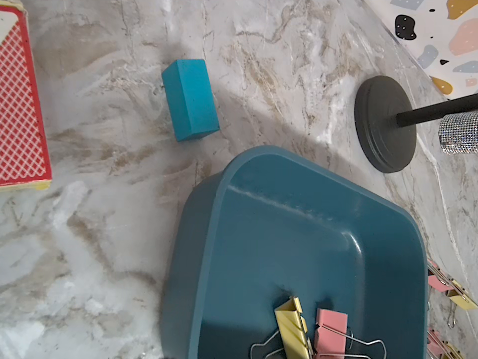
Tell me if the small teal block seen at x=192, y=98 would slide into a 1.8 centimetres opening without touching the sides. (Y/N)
N
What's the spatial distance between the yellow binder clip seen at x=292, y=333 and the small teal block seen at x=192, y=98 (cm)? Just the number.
19.1
